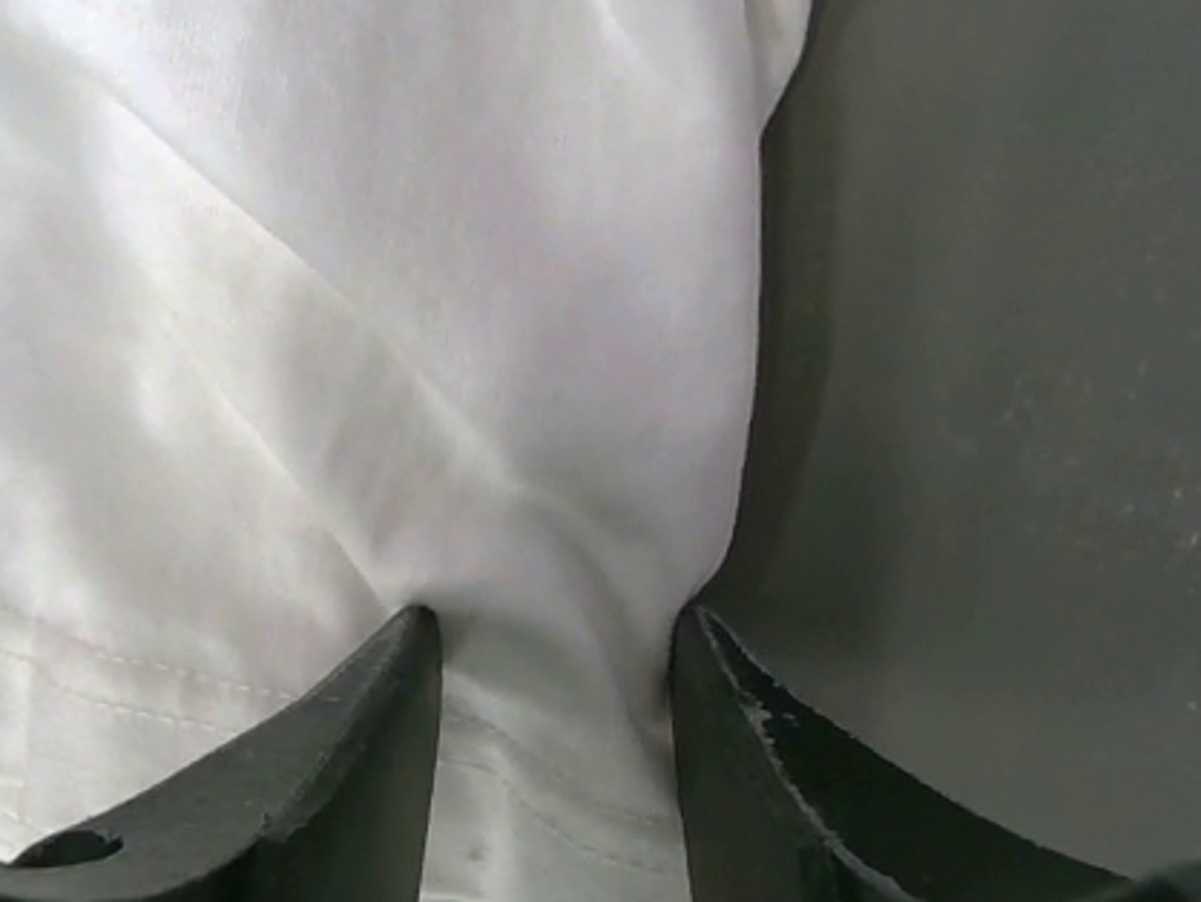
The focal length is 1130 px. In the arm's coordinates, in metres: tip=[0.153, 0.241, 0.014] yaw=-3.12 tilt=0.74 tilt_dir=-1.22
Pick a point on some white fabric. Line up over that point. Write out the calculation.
White fabric: at (211, 188)
Spot straight below the gripper: (554, 630)
Offset right in the picture ≈ -0.038 m
Offset up in the picture ≈ 0.056 m
Picture right, in the arm's axes = (cos(yaw), sin(yaw)) = (cos(-3.12), sin(-3.12)) = (-1.000, -0.022)
Picture up, in the arm's axes = (-sin(yaw), cos(yaw)) = (0.022, -1.000)
Move = offset right · picture right + offset up · picture up = -0.038 · (-1.000, -0.022) + 0.056 · (0.022, -1.000) = (0.039, -0.055) m
New position = tip + move = (0.153, 0.241) + (0.039, -0.055) = (0.192, 0.186) m
Distance to move = √(0.039² + (-0.055)²) = 0.067 m
Lined up to begin with (within 0.02 m)? 0.067 ≥ 0.02, so no
